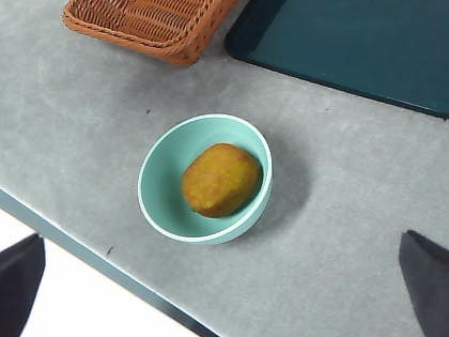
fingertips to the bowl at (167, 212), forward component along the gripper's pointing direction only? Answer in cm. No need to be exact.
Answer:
Roughly 27 cm.
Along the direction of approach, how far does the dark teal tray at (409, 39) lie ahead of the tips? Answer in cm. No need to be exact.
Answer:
Roughly 37 cm.
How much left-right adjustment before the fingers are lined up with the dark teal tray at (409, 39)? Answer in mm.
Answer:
184 mm right.
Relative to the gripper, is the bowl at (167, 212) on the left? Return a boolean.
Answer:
True
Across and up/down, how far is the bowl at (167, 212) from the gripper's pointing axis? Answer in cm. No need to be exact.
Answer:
5 cm left, 15 cm down.
